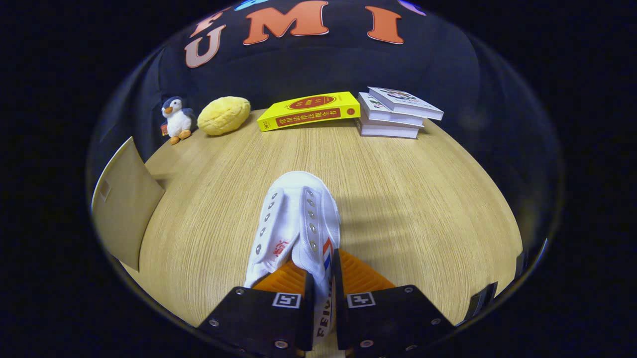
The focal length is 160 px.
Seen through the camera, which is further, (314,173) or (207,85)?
(207,85)

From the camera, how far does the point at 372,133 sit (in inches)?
14.26

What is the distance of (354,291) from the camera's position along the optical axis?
0.078m

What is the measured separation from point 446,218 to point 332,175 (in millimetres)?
203

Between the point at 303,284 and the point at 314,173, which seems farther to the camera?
the point at 314,173

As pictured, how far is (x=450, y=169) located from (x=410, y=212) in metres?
0.188

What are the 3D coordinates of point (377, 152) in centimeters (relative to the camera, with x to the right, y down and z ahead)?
(11.2, -7.7, 31.6)

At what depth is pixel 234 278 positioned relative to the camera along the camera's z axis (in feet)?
0.455

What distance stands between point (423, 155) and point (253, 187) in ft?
1.158

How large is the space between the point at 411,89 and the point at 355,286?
754 mm

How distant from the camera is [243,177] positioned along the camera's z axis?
0.266m

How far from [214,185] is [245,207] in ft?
0.320

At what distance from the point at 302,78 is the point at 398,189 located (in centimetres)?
59.6

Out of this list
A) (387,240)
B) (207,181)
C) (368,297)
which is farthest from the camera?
(207,181)

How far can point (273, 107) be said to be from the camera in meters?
0.434

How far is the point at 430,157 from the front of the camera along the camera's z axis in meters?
0.307

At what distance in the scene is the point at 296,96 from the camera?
1.861ft

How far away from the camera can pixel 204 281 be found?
0.126m

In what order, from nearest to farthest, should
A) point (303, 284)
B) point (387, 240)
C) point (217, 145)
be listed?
1. point (303, 284)
2. point (387, 240)
3. point (217, 145)

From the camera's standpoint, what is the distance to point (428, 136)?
0.375m

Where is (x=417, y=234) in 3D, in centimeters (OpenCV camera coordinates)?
(12.4, 7.4, 18.1)

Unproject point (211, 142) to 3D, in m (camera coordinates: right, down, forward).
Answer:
(-0.324, -0.143, 0.377)
